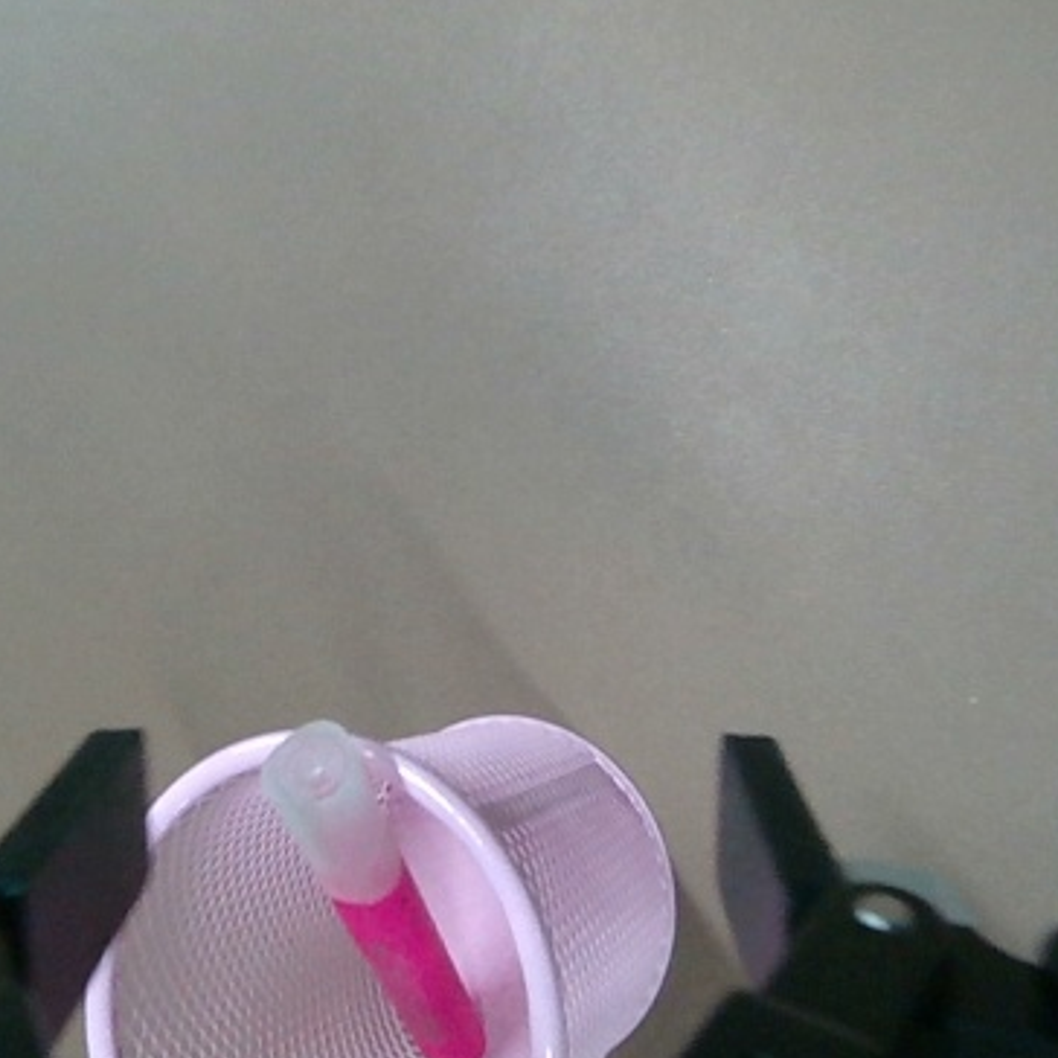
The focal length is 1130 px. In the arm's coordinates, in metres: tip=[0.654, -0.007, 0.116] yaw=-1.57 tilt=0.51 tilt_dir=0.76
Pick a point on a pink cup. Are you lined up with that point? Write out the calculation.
Pink cup: at (585, 841)
Spot straight below the gripper: (524, 796)
Offset right in the picture ≈ 0.002 m
Offset up in the picture ≈ -0.010 m
Picture right, in the arm's axes = (cos(yaw), sin(yaw)) = (cos(-1.57), sin(-1.57)) = (0.001, -1.000)
Picture up, in the arm's axes = (-sin(yaw), cos(yaw)) = (1.000, 0.001)
Move = offset right * picture right + offset up * picture up = 0.002 * (0.001, -1.000) + (-0.010) * (1.000, 0.001) = (-0.010, -0.002) m
New position = tip + move = (0.654, -0.007) + (-0.010, -0.002) = (0.644, -0.009) m
Length of the move = sqrt((-0.010)^2 + (-0.002)^2) = 0.010 m
Lined up (within 0.02 m)? 0.010 < 0.02, so yes
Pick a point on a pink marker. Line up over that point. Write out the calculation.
Pink marker: at (385, 914)
Spot straight below the gripper: (524, 796)
Offset right in the picture ≈ -0.027 m
Offset up in the picture ≈ -0.021 m
Picture right, in the arm's axes = (cos(yaw), sin(yaw)) = (cos(-1.57), sin(-1.57)) = (0.001, -1.000)
Picture up, in the arm's axes = (-sin(yaw), cos(yaw)) = (1.000, 0.001)
Move = offset right * picture right + offset up * picture up = -0.027 * (0.001, -1.000) + (-0.021) * (1.000, 0.001) = (-0.021, 0.027) m
New position = tip + move = (0.654, -0.007) + (-0.021, 0.027) = (0.633, 0.020) m
Length of the move = sqrt((-0.021)^2 + 0.027^2) = 0.034 m
Already lined up (within 0.02 m)? 0.034 >= 0.02, so no
